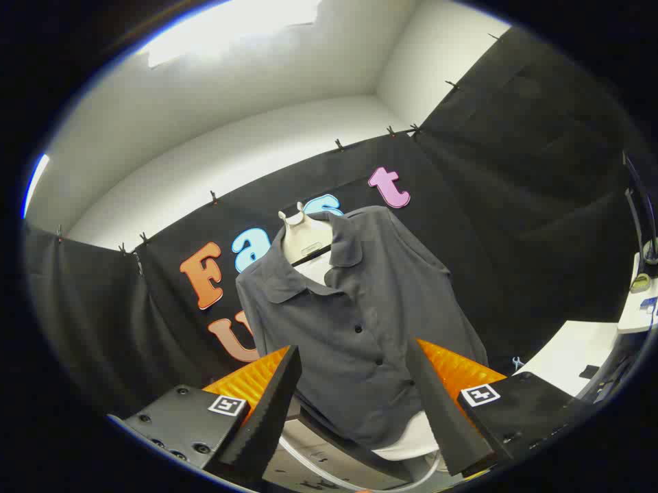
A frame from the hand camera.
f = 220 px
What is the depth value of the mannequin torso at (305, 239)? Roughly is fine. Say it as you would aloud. Fifty centimetres
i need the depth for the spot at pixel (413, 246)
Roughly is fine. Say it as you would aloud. Forty-six centimetres
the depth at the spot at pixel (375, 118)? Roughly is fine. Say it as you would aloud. One hundred fifty-two centimetres
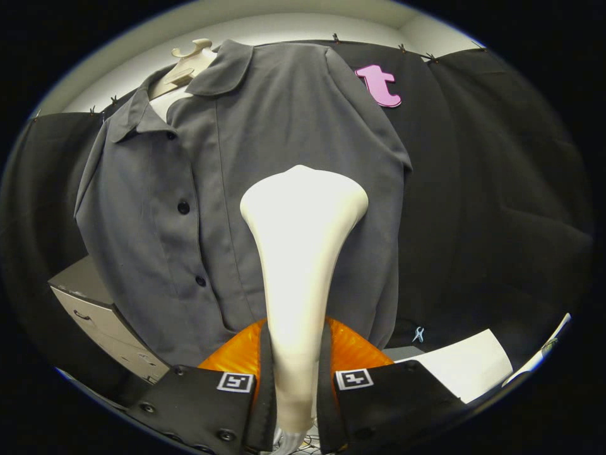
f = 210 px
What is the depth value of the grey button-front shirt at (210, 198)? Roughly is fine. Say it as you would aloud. Nineteen centimetres
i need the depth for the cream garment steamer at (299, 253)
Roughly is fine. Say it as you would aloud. Twelve centimetres
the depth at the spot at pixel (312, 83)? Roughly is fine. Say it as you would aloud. Seventeen centimetres
